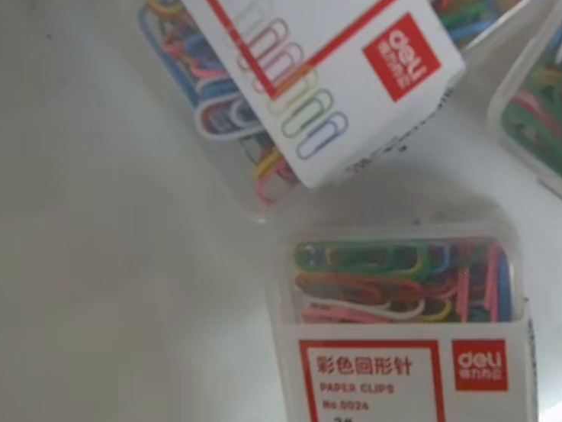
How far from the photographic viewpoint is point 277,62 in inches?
3.62

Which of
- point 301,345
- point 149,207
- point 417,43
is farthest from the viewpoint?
point 149,207

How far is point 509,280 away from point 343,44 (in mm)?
49

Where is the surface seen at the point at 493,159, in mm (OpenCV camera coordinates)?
(46, -11, 105)

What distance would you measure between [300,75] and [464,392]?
61 mm

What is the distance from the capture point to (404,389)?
3.77 inches

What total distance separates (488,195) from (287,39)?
0.172 ft

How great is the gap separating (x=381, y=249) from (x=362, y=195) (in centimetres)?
2.4

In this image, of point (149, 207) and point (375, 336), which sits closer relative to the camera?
point (375, 336)

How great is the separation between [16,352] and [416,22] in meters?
0.144

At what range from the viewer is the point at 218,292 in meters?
0.141

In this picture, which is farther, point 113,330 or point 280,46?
point 113,330

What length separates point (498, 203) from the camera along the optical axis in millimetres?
106

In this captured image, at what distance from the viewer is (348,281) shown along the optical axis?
3.91 inches

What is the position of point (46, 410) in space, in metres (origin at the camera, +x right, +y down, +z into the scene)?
(-0.063, 0.054, 0.171)

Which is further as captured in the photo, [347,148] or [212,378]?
[212,378]

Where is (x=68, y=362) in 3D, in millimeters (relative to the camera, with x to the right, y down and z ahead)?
(-55, 40, 165)

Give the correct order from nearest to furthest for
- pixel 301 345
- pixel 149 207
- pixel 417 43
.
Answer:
pixel 417 43
pixel 301 345
pixel 149 207

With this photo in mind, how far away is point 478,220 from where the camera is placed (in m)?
0.109

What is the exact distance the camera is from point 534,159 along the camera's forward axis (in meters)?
0.081

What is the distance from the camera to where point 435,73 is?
3.22 inches

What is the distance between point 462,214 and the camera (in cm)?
11.0

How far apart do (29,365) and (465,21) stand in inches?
5.89
